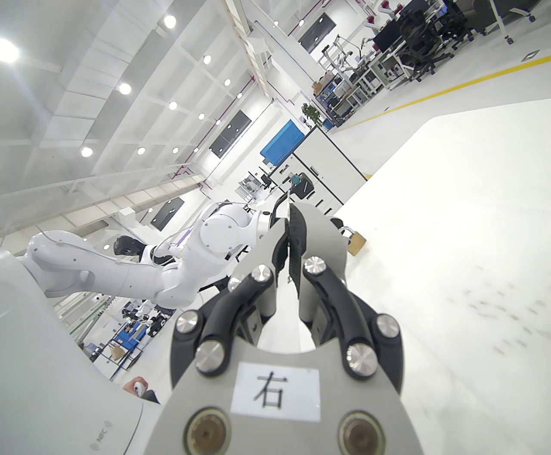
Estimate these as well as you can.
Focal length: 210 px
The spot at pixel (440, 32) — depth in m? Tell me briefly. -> 3.11 m from the camera.
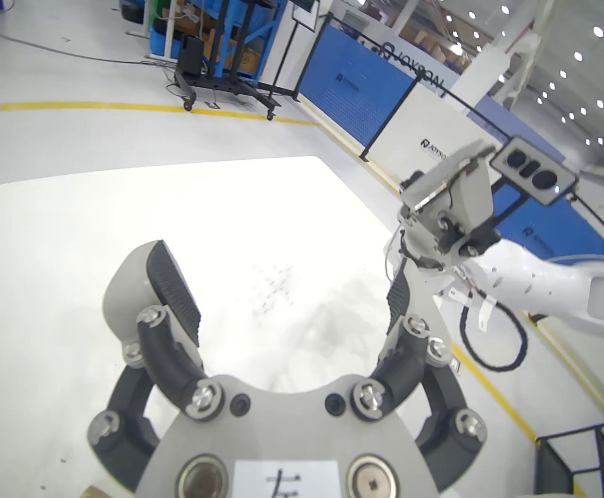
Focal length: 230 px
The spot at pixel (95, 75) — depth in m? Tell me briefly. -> 1.61 m from the camera.
